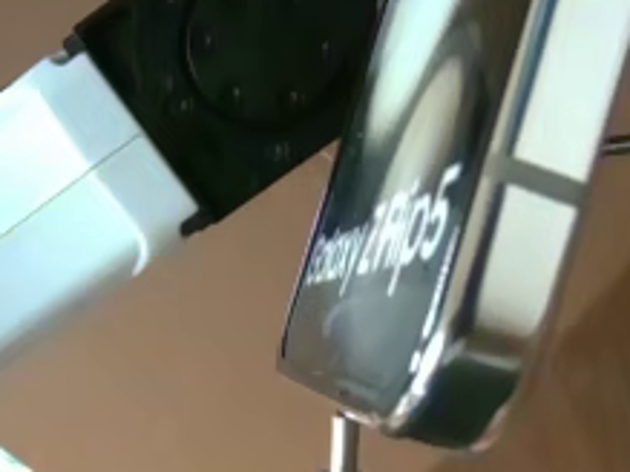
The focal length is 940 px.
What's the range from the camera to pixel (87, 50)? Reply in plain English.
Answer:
Around 227 millimetres.
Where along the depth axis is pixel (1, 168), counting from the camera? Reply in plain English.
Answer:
233 millimetres or so.
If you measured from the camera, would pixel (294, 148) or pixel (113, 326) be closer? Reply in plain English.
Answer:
I'd say pixel (294, 148).
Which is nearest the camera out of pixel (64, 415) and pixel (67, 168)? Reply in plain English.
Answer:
Pixel (67, 168) is closer to the camera.
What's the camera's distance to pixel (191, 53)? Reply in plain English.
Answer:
It's about 224 millimetres away.
